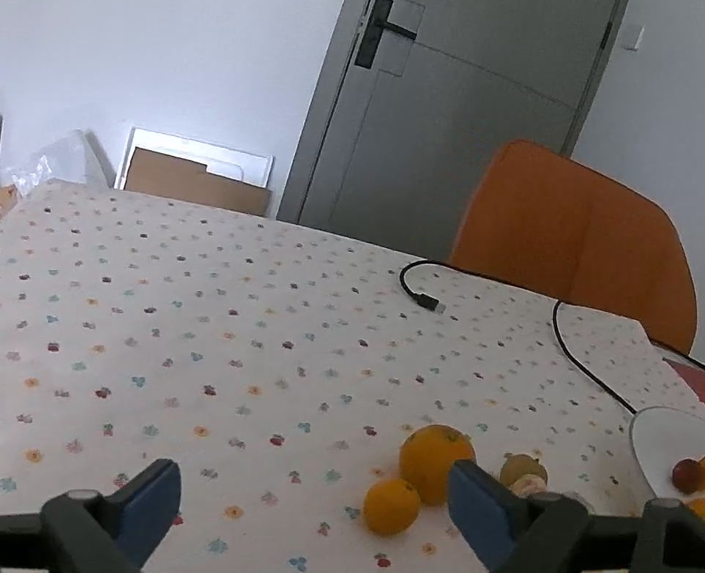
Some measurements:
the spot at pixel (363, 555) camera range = 21.3 cm
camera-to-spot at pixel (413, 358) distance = 38.0 cm
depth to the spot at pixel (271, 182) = 172.8 cm
